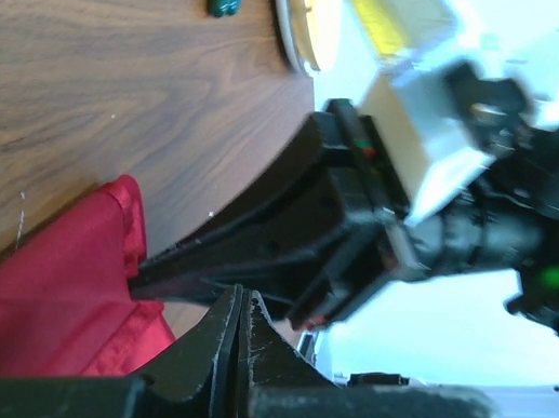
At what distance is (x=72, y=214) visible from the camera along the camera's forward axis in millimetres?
160

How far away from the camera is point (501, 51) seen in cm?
11.1

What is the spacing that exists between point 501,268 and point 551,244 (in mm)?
28

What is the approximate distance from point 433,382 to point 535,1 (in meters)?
0.648

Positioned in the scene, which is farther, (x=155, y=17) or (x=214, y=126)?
(x=214, y=126)

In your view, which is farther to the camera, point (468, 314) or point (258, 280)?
point (468, 314)

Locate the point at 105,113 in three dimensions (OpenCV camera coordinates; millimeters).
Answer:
(-79, -43, 189)

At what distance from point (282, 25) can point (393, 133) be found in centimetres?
29.5

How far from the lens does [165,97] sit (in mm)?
238

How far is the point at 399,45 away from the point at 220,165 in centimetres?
21.0

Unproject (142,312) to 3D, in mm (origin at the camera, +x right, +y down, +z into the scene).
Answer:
(-69, 52, 206)

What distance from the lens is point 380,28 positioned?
123 mm

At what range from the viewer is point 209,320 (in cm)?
10.8

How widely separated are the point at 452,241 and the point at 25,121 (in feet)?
0.593

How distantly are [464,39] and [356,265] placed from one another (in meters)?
0.094

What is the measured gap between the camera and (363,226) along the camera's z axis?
0.489 feet

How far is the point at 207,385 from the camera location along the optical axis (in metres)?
0.067

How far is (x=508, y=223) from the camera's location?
20.3 centimetres

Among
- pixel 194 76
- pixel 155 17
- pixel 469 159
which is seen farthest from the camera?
pixel 194 76

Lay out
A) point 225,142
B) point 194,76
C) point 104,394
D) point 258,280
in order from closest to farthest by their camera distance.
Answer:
point 104,394 < point 258,280 < point 194,76 < point 225,142

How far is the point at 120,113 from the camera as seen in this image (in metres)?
0.200

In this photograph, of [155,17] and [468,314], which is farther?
[468,314]

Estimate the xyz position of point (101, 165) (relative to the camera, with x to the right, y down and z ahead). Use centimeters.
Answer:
(-8.0, -1.9, 18.8)
